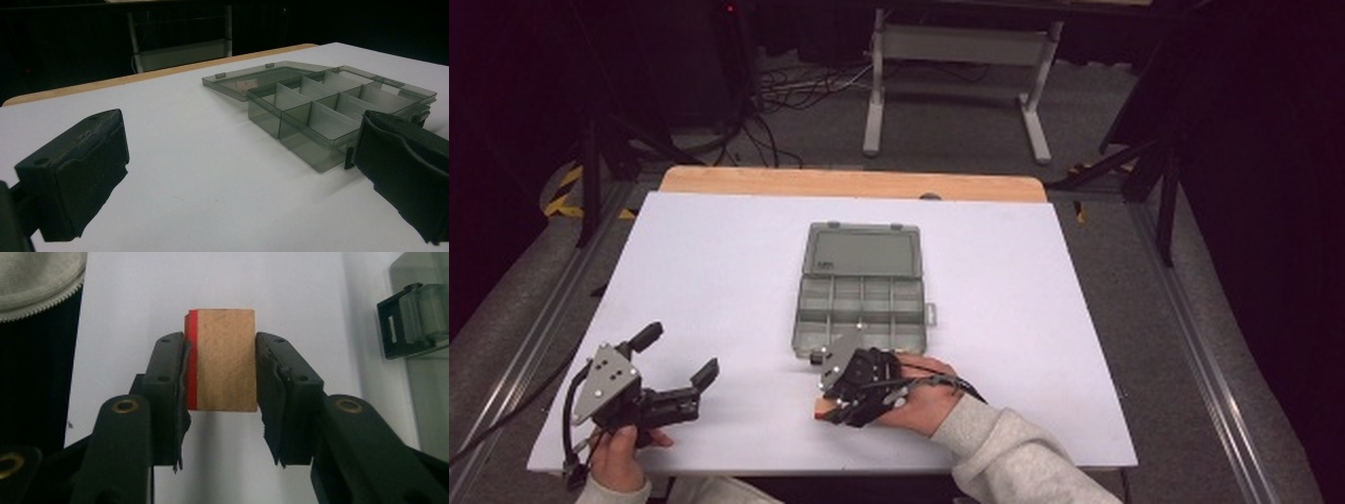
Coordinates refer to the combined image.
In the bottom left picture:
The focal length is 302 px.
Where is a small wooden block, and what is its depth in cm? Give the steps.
Location: (221, 360)
Opposite edges: (219, 309), (221, 410)
Apparent span = sqrt((221 - 219)^2 + (410 - 309)^2) = 101 px
Physical span: about 2.9 cm
Depth = focal length * physical span / apparent span = 302 * 2.9 / 101 = 8.7 cm
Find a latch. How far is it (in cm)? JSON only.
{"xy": [413, 320], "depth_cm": 11.9}
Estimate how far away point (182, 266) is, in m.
0.157
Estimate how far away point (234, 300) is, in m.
0.151
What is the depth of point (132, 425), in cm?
6.2
